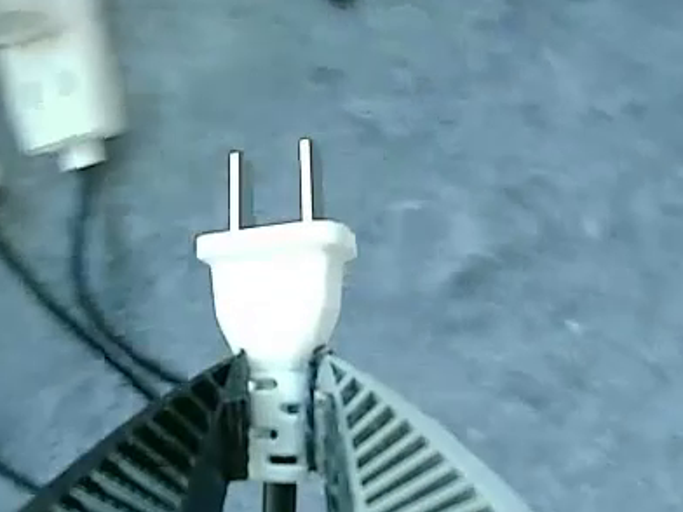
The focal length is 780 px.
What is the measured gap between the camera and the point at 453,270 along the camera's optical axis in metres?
0.254

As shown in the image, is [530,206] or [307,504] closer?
[530,206]

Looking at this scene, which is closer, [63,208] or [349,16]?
[349,16]

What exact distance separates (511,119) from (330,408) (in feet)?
0.483

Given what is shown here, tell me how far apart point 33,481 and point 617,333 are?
21.8 centimetres

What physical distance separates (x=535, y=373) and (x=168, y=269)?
128 mm

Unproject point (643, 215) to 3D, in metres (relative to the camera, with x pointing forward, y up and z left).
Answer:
(0.241, 0.012, -0.090)

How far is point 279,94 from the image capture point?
0.829 feet

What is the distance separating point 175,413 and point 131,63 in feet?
0.579

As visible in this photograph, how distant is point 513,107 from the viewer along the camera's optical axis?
242 mm

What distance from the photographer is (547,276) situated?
0.249 metres

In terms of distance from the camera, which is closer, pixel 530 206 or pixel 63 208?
pixel 530 206

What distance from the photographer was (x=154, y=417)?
0.112 m

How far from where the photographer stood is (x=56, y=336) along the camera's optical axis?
28.2cm

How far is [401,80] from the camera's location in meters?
0.246

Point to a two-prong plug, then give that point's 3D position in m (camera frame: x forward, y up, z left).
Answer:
(274,281), at (0.136, -0.004, 0.012)

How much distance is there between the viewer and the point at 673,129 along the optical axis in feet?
0.772

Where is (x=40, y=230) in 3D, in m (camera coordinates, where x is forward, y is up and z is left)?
(0.275, 0.009, 0.107)
